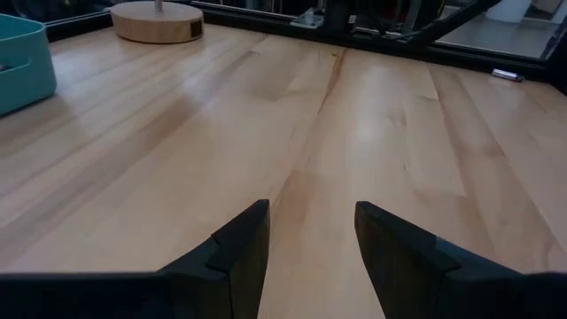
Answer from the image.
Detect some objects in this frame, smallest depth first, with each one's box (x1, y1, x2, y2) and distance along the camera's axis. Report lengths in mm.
- teal plastic bin: [0, 14, 57, 115]; 246 mm
- round wooden base: [111, 1, 203, 43]; 412 mm
- small silver object: [492, 69, 524, 82]; 461 mm

